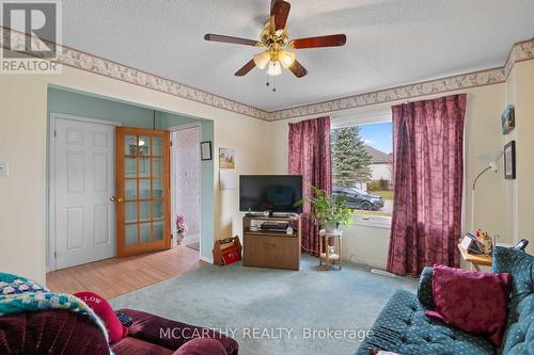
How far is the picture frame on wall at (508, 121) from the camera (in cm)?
246.3
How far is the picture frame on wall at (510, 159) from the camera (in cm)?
245.1
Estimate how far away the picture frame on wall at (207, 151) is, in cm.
388.3
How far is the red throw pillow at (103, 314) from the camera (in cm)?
116.4
